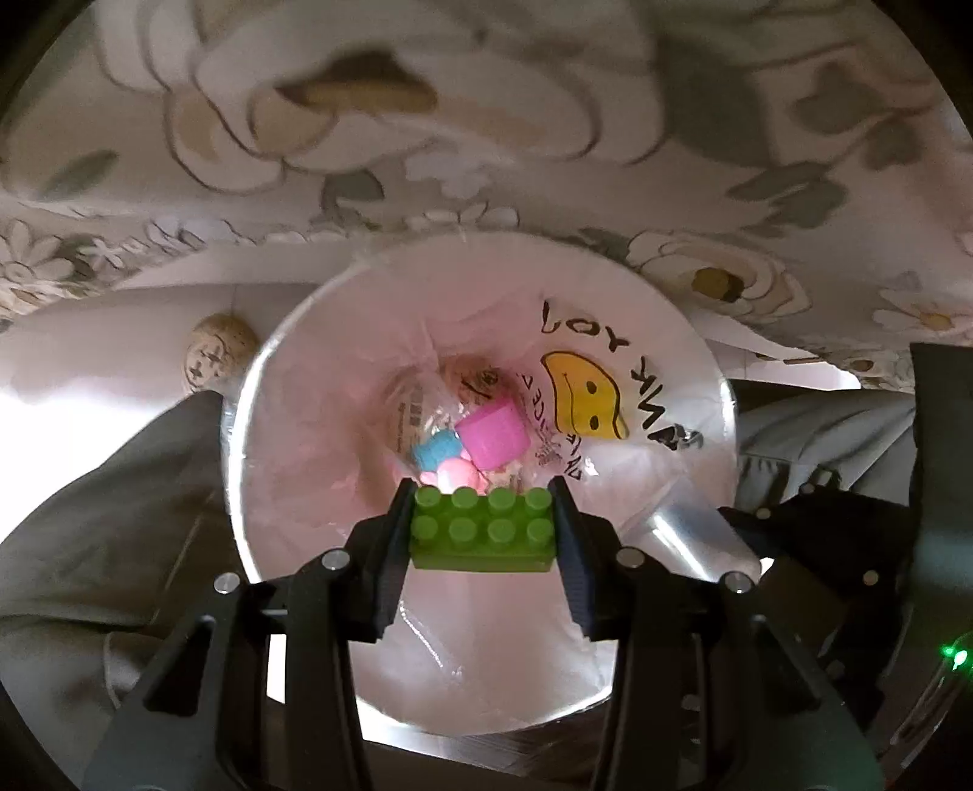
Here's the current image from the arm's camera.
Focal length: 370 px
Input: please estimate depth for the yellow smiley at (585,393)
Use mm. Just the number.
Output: 276
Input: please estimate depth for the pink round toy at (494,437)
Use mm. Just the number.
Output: 375
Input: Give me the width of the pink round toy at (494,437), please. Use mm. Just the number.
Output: 65
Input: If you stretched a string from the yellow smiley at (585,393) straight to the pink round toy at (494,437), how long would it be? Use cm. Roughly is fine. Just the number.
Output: 13
